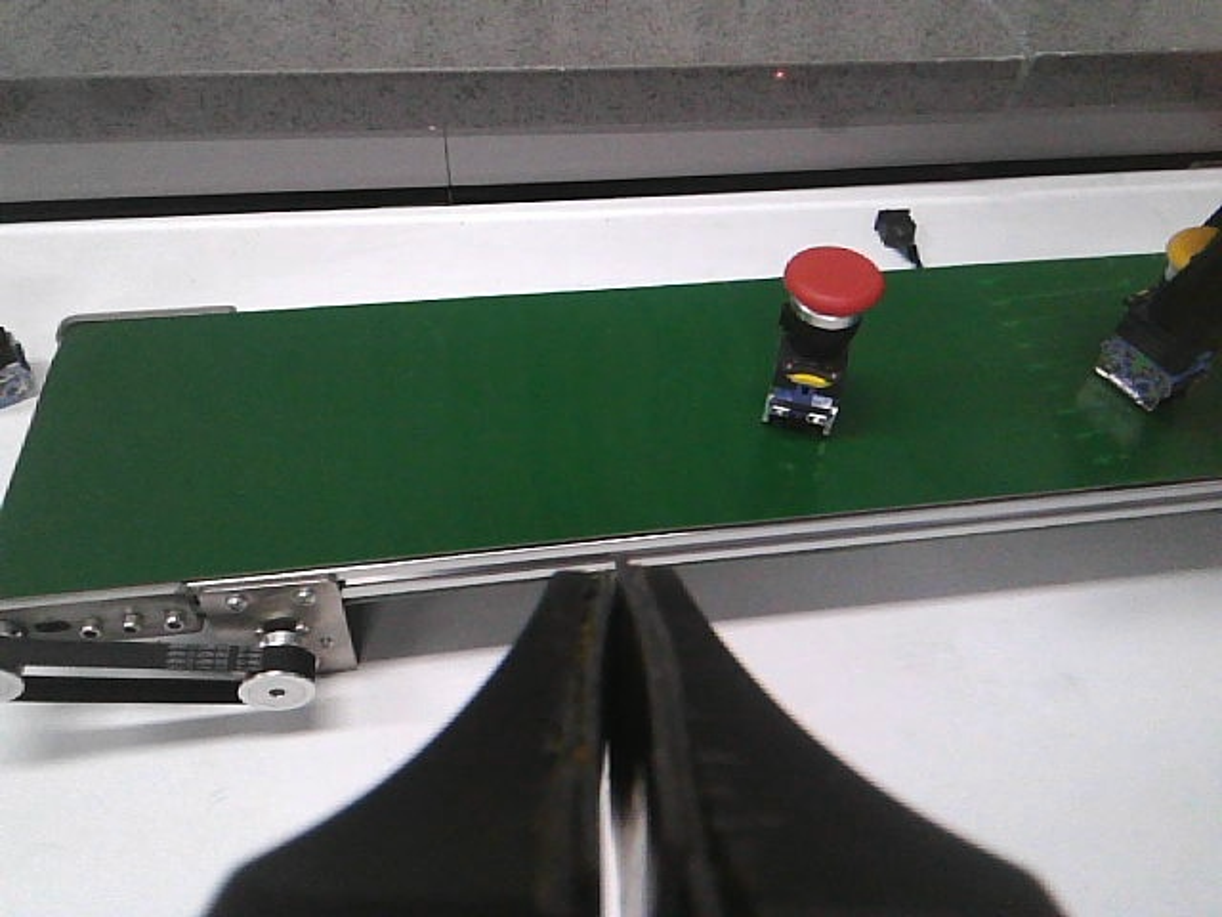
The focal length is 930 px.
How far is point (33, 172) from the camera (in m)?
0.576
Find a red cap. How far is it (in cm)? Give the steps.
Location: (833, 281)
Edge pixels: (785, 281), (883, 281)
Size in pixels = 883 − 785 = 98 px
True size ≈ 3.6 cm
Depth = focal length × true size / size in pixels = 930 × 3.6 / 98 = 34.2 cm
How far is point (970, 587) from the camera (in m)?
0.436
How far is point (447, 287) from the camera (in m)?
0.569
